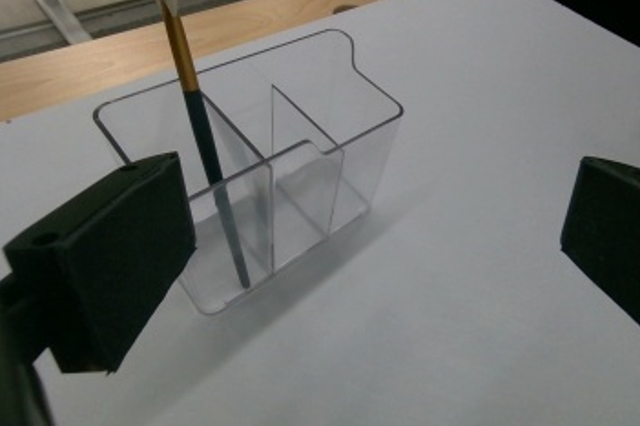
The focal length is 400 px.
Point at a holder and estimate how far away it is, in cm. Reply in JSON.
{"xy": [303, 117], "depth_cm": 19.9}
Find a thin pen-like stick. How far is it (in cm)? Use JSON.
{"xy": [174, 28], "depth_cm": 15.5}
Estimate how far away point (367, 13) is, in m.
0.435
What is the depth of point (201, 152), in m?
0.182
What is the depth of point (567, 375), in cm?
22.1
